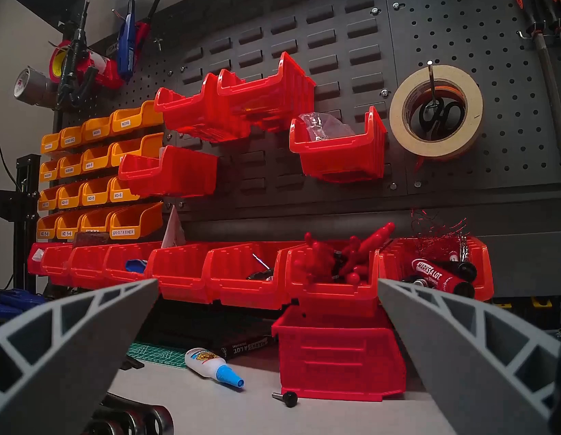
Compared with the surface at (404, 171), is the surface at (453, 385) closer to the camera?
yes

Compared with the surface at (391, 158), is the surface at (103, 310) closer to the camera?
yes

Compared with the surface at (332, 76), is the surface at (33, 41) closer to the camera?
no

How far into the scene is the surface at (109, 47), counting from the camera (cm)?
82.5

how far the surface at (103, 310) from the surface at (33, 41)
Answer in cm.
165.2

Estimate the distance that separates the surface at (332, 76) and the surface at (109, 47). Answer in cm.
66.2

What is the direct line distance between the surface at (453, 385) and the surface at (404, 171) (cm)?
46.8

